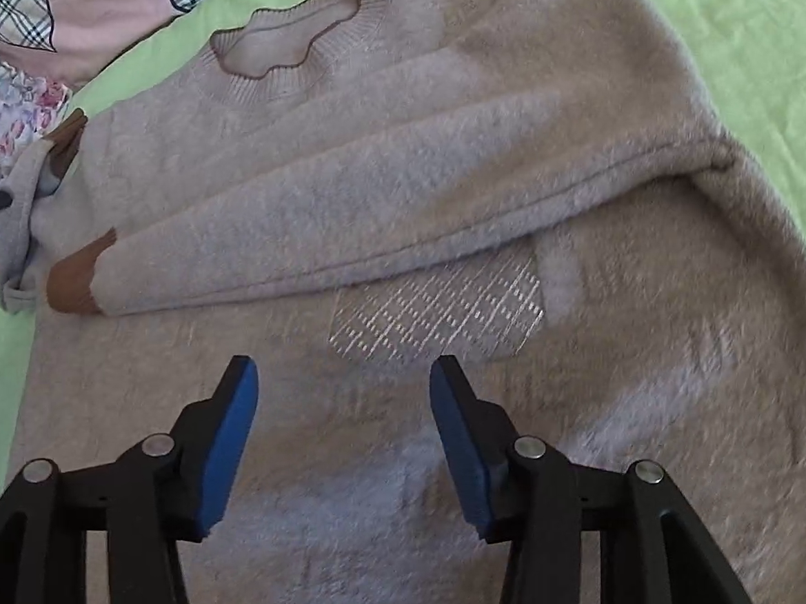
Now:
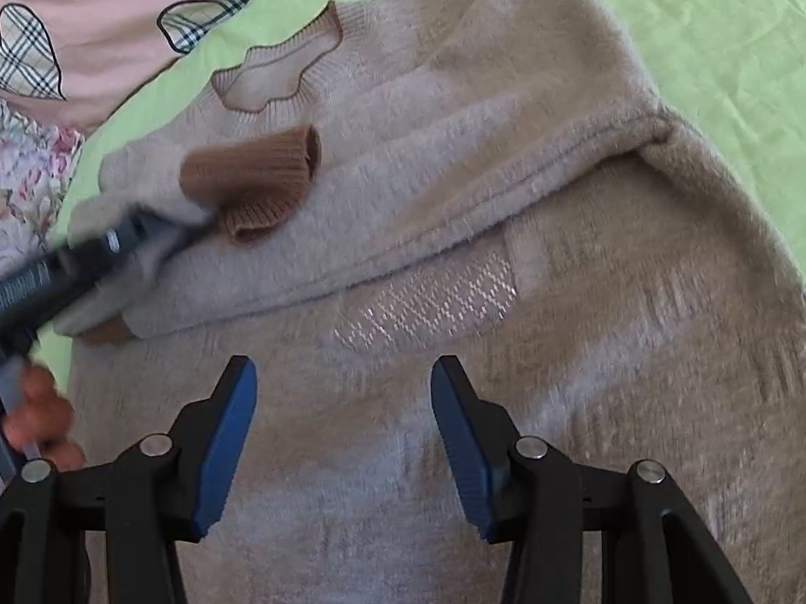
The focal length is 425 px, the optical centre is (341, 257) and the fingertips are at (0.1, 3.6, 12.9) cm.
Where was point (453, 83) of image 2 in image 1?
[482, 71]
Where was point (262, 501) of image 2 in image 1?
[236, 523]
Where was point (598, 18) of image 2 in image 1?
[655, 25]
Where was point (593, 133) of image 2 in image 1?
[648, 148]
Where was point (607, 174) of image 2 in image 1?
[652, 195]
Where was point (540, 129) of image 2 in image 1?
[583, 134]
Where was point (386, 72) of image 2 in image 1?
[406, 50]
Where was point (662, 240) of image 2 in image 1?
[708, 278]
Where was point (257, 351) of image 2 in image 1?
[239, 348]
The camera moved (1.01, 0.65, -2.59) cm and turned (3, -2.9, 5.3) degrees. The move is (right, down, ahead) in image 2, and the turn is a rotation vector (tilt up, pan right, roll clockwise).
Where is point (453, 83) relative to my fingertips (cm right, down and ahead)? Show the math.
In image 1: (482, 71)
Lens distortion: too large to triangulate
Estimated depth ≈ 22.6 cm
Right of the camera ≈ 6.5 cm
Down from the camera ≈ -10.1 cm
Offset = (right, down, depth) − fingertips = (6.5, -10.1, 22.6) − (0.1, 3.6, 12.9) = (6.4, -13.7, 9.7) cm
Is that point where the fingertips would close? no
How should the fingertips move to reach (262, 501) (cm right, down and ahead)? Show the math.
In image 1: (236, 523)
Lens distortion: too large to triangulate
Estimated depth ≈ 16.1 cm
Right of the camera ≈ -3.4 cm
Down from the camera ≈ 10.6 cm
Offset = (right, down, depth) − fingertips = (-3.4, 10.6, 16.1) − (0.1, 3.6, 12.9) = (-3.5, 7.0, 3.2) cm
Is that point where the fingertips would close? no
